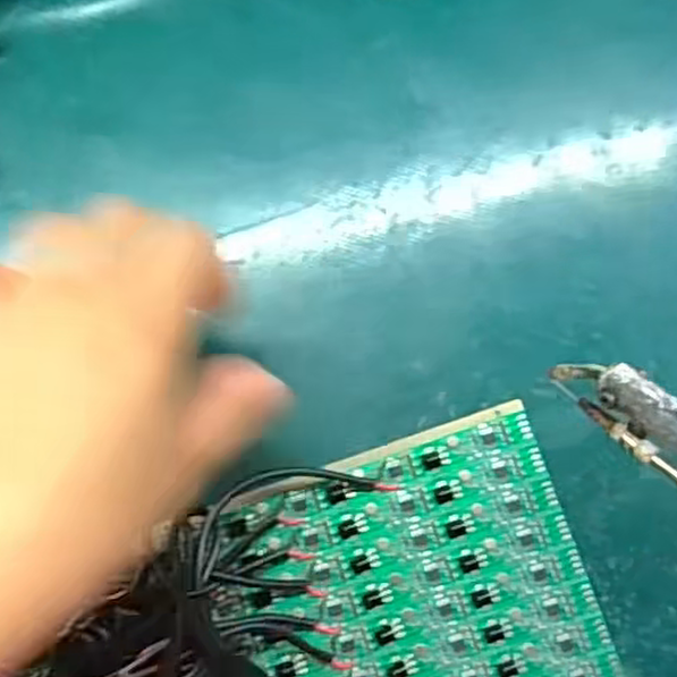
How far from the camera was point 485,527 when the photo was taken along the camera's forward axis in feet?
0.965

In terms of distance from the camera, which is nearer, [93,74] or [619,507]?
[619,507]

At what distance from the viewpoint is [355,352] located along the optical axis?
30.7 centimetres

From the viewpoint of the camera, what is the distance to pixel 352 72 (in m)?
0.335

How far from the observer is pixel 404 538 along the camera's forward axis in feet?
0.959

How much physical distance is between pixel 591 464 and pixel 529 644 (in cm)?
7.2

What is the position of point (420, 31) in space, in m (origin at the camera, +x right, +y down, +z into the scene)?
(0.033, -0.123, 0.338)

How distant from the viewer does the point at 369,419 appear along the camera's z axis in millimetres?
302

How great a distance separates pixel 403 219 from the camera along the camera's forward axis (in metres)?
0.322

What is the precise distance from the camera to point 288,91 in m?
0.334

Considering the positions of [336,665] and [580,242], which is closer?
[336,665]

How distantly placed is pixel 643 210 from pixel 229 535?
0.663ft

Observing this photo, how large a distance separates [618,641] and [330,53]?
0.254 metres

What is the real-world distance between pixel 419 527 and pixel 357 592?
0.108ft

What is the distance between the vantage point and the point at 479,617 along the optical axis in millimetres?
286

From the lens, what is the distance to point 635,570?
0.293 m

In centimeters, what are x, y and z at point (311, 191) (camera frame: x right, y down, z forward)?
(-1.0, -5.7, 32.6)

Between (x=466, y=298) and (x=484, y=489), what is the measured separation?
7.5 centimetres

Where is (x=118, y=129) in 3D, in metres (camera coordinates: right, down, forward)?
(-0.087, -0.082, 0.333)

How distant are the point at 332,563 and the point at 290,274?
11.0 centimetres
